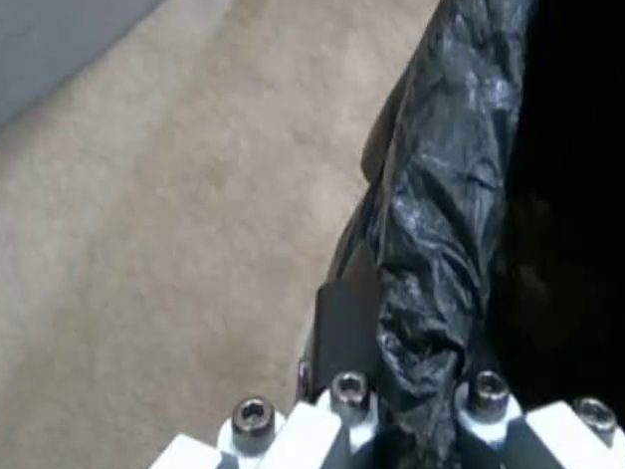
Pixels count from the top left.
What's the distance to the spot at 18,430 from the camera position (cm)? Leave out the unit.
41.0
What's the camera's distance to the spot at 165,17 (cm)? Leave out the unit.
74.7
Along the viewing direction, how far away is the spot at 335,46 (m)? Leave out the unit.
0.842
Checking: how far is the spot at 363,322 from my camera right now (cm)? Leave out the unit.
10.0
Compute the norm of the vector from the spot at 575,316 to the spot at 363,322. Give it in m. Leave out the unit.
0.163
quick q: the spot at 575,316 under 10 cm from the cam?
no
